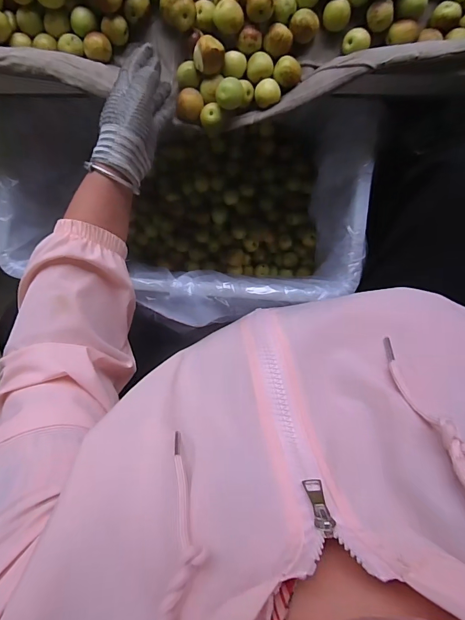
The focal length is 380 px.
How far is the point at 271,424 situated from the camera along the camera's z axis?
0.239m

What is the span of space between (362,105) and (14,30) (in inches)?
18.89

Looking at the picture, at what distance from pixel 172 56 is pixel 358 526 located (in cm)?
53.8

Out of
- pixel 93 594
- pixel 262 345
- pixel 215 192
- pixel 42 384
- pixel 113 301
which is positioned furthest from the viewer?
pixel 215 192

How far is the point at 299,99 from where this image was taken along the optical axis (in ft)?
1.524

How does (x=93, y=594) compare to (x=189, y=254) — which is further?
(x=189, y=254)

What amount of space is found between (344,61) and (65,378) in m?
0.461

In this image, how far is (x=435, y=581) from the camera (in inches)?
6.34

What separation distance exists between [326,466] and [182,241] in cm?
61.5

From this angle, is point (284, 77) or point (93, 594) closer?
point (93, 594)

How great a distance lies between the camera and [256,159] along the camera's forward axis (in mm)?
767

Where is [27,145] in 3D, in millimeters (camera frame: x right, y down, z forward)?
(-347, -278, 610)

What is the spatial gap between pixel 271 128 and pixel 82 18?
0.422 metres

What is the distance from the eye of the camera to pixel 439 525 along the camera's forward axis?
18.6 centimetres

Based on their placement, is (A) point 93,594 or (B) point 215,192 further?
(B) point 215,192

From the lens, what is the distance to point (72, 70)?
16.96 inches

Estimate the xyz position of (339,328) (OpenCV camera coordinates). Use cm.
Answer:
(7.7, 1.3, 28.2)

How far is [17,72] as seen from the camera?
42.6cm

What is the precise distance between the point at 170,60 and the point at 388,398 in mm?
479

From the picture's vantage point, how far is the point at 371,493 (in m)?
0.204

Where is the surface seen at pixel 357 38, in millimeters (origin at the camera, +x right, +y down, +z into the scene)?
(148, -326, 464)

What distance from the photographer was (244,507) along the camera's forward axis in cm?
20.1

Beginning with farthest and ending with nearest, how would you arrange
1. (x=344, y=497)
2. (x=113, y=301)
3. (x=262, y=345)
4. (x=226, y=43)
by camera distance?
(x=226, y=43) > (x=113, y=301) > (x=262, y=345) > (x=344, y=497)
